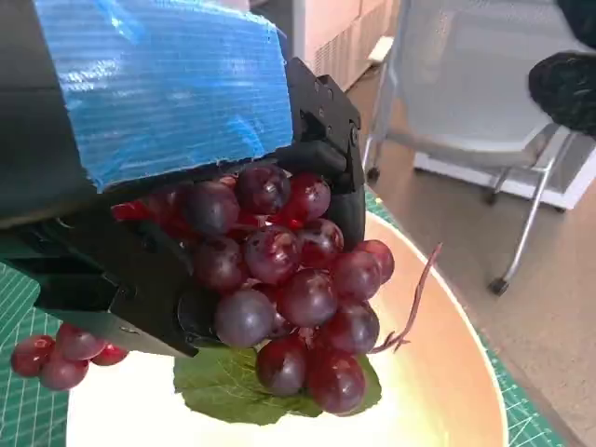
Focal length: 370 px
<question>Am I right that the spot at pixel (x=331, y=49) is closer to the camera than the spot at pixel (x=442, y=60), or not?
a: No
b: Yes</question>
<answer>a</answer>
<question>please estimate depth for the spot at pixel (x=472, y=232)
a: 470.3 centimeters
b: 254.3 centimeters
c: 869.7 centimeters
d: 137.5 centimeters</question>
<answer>d</answer>
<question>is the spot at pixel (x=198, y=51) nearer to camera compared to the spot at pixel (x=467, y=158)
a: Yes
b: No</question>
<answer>a</answer>
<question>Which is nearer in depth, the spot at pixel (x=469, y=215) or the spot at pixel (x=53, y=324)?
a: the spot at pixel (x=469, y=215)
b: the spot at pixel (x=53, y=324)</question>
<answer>b</answer>
